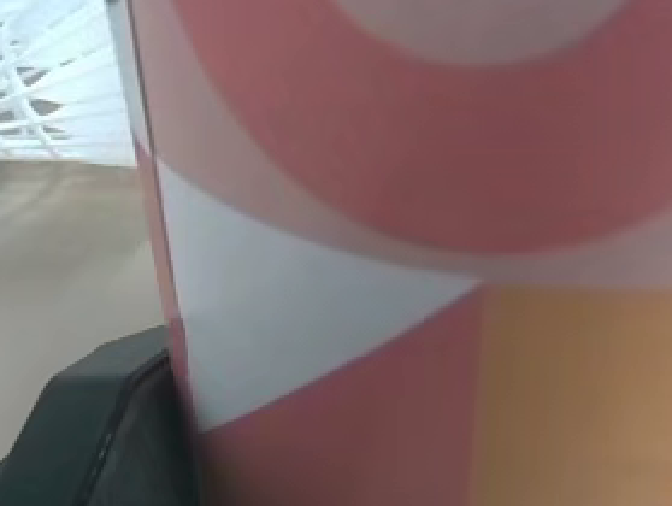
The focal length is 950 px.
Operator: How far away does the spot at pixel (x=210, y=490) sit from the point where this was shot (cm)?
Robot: It's roughly 7.8 centimetres from the lens.
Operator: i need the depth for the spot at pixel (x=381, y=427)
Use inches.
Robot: About 2.3 inches.
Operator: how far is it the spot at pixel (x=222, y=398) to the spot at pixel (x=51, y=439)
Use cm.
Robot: Somewhere around 1.3 centimetres.
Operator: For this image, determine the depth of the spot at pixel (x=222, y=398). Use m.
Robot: About 0.069 metres from the camera.
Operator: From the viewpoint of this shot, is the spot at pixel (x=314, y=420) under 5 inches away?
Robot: Yes
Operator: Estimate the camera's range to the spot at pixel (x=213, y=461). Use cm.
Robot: 7.5 centimetres.
